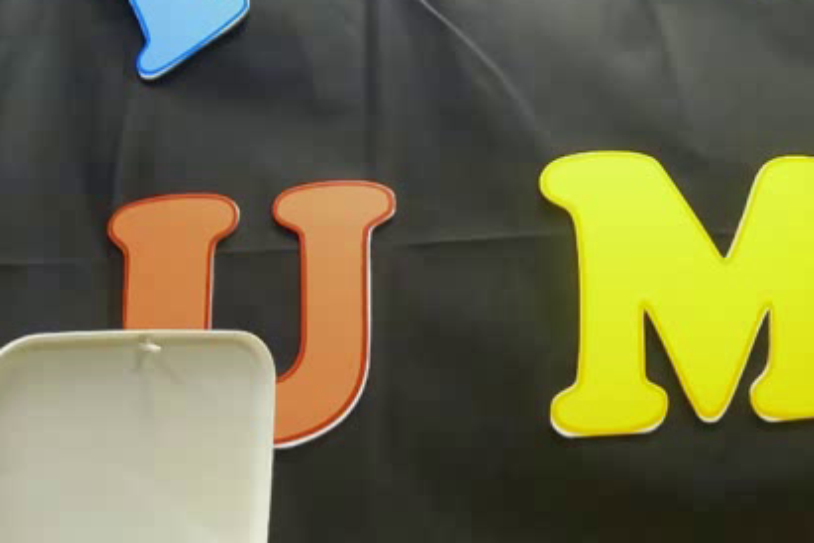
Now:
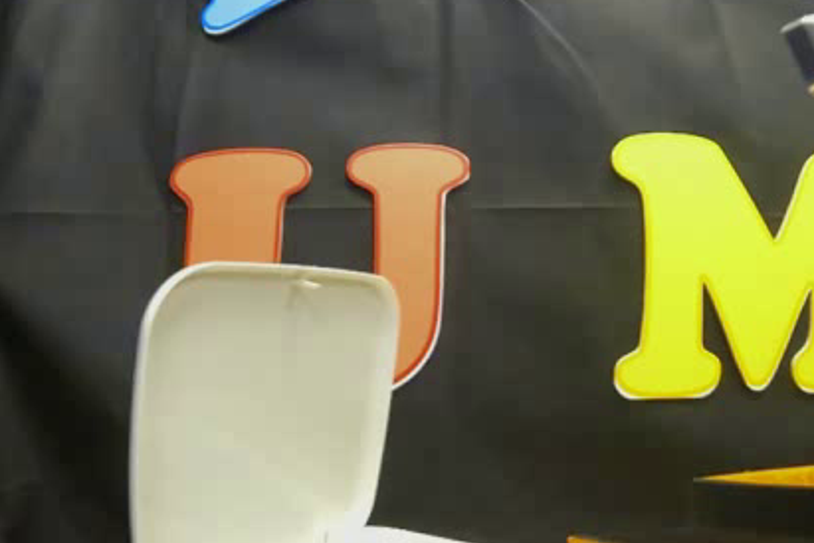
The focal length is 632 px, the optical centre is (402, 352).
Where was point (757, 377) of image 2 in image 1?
[710, 408]
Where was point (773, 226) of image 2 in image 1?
[722, 244]
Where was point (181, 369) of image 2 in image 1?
[24, 434]
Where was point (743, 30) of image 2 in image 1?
[687, 34]
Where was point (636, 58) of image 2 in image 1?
[569, 73]
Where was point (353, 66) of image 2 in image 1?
[282, 103]
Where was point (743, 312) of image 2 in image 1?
[691, 338]
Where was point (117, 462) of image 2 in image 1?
hidden
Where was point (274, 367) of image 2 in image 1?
[129, 427]
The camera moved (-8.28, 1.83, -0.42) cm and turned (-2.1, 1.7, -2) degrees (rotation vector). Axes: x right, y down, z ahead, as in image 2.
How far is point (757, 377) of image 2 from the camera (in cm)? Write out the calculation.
Same point in image 1: (710, 408)
Lens distortion: too large to triangulate
Depth by eye ~ 57.6 cm
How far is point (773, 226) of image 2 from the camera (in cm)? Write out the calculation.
Same point in image 1: (722, 244)
Lens distortion: too large to triangulate
Depth by eye ~ 57.3 cm
